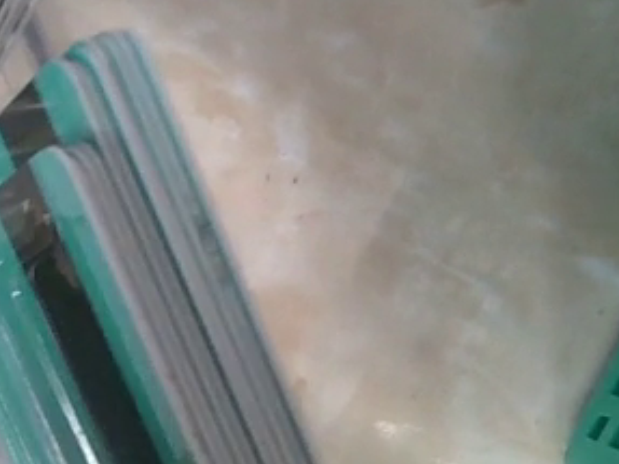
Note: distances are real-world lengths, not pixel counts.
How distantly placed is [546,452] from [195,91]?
11.6cm

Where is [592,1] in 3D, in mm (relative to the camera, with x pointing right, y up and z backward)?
(67, 54, -201)

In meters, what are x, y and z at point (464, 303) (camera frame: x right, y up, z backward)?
(0.036, -0.017, -0.195)

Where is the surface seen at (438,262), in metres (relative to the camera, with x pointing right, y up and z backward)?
(0.030, -0.007, -0.194)

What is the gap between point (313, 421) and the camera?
0.618 ft

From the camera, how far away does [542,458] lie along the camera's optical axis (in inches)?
7.83

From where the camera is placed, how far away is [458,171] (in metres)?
0.195

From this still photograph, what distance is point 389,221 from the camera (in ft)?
0.629

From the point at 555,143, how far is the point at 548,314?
0.040 meters

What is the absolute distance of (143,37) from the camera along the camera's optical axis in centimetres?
18.2

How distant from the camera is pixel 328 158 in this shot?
189 mm

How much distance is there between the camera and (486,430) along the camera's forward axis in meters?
0.196

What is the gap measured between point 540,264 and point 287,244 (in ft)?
0.197

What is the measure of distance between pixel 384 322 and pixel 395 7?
71 mm

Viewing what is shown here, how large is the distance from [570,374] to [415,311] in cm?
4.2

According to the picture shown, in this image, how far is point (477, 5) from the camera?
0.643ft

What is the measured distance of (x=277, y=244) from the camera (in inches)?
7.36
